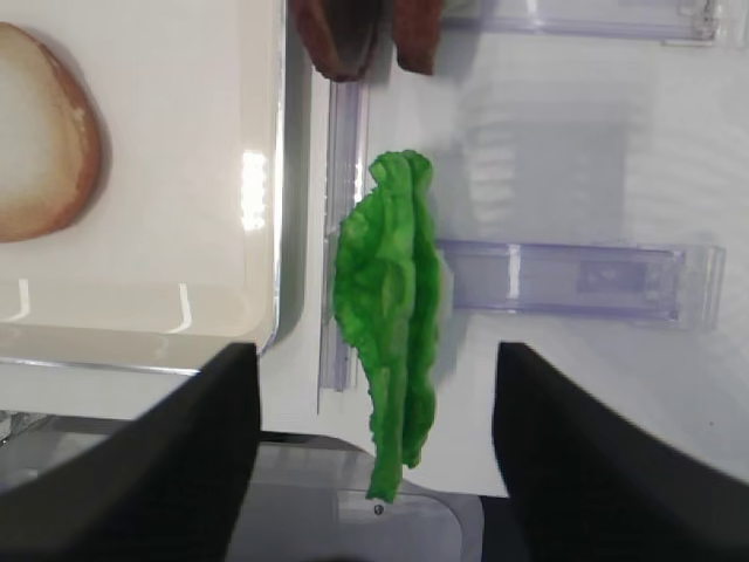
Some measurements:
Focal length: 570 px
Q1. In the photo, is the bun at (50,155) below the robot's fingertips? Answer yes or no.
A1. no

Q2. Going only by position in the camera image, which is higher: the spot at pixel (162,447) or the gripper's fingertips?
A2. the gripper's fingertips

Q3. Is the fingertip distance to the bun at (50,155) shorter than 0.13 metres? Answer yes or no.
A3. no

